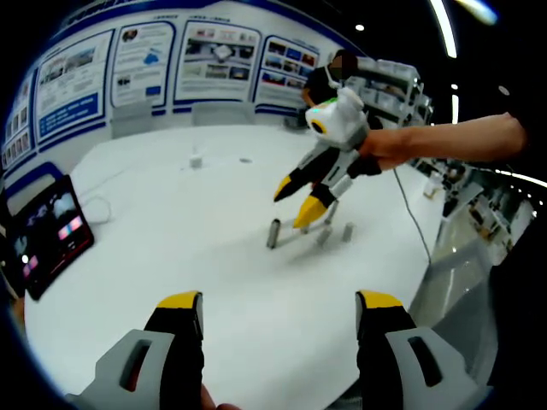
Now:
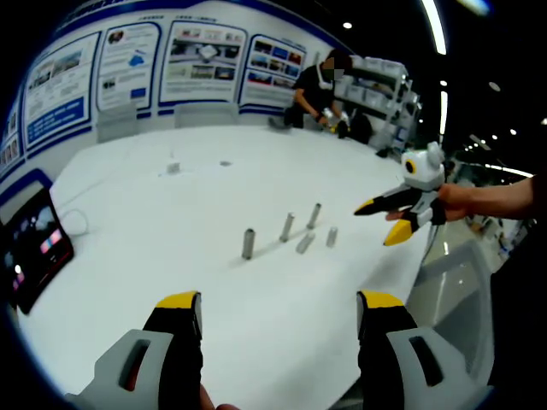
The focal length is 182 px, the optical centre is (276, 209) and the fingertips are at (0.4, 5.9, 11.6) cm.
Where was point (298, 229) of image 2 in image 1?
[317, 223]
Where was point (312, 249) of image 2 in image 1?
[329, 243]
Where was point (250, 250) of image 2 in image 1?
[275, 239]
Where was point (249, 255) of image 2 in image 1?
[273, 244]
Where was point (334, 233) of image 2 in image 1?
[350, 229]
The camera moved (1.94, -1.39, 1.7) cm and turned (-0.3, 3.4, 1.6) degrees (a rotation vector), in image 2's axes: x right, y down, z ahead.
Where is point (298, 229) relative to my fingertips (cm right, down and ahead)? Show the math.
Same point in image 1: (317, 223)
Lens distortion: small
Without the rotation = (317, 223) rotated by (0.3, -3.4, -1.6) degrees = (306, 221)
Shift in x = 306 - 298 = 8 px, too small to triangulate
Depth by eye ≈ 36.0 cm
Right of the camera ≈ 4.5 cm
Down from the camera ≈ 4.0 cm
Offset = (right, down, depth) - fingertips = (4.5, 4.0, 36.0) - (0.4, 5.9, 11.6) = (4.1, -1.9, 24.4) cm
Between the fingers? no
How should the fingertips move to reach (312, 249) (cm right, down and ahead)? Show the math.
Same point in image 1: (329, 243)
Lens distortion: small
Without the rotation = (329, 243) rotated by (0.3, -3.4, -1.6) degrees = (318, 240)
Shift in y = 240 - 249 = -9 px, too small to triangulate
Depth by eye ≈ 32.1 cm
Right of the camera ≈ 6.6 cm
Down from the camera ≈ 7.3 cm
Offset = (right, down, depth) - fingertips = (6.6, 7.3, 32.1) - (0.4, 5.9, 11.6) = (6.2, 1.4, 20.5) cm
Between the fingers? no
